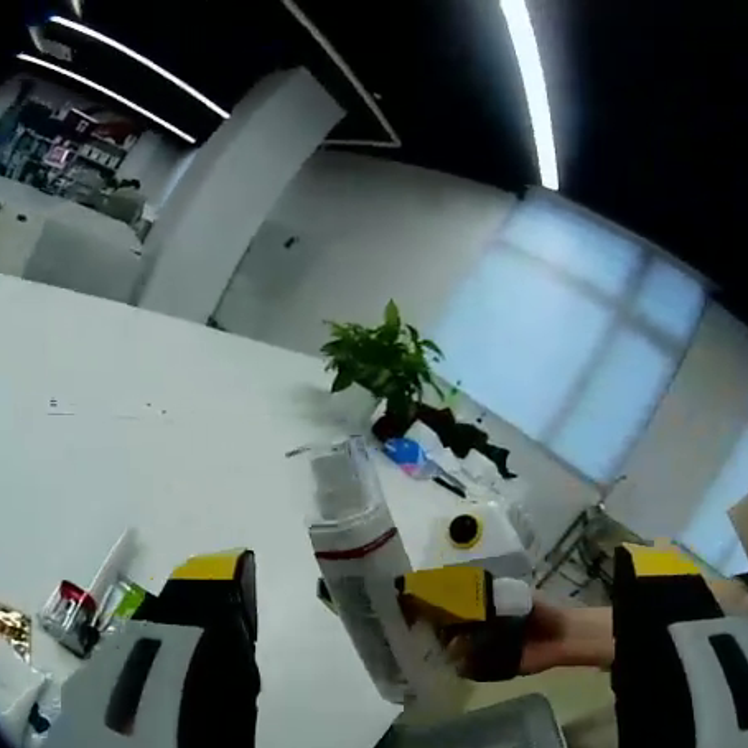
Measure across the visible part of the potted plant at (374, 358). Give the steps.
Physical size: about 33.8 cm
Endpoints: (340, 323), (418, 403)
Apparent size = sqrt((418 - 340)^2 + (403 - 323)^2) = 112 px
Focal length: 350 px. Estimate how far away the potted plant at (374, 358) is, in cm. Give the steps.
Depth = focal length * physical size / apparent size = 350 * 33.8 / 112 = 105.6 cm
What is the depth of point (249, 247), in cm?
297.4
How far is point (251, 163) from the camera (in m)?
1.91
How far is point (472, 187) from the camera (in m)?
2.37
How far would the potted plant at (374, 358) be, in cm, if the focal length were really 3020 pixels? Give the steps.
Depth = focal length * physical size / apparent size = 3020 * 33.8 / 112 = 911.4 cm
